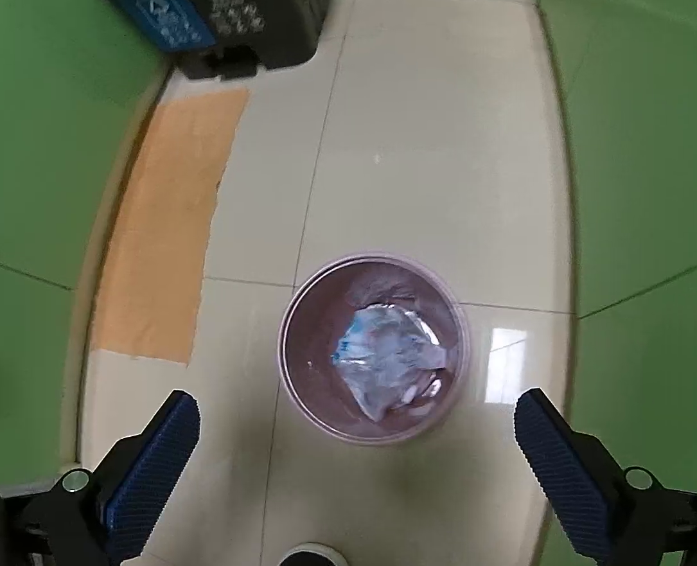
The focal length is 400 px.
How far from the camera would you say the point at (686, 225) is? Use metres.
0.241 metres

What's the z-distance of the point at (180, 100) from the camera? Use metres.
0.839 metres

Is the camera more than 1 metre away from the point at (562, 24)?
no

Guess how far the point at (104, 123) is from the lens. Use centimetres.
69.5 centimetres

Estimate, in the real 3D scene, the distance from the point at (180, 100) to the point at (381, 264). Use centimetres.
72.7 centimetres

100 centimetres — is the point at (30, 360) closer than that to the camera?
yes

